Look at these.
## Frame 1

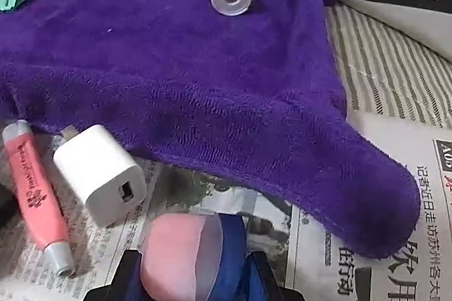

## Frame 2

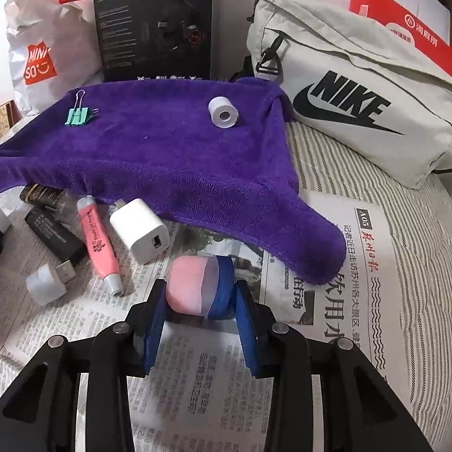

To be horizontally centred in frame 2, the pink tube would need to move right.
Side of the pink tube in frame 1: left.
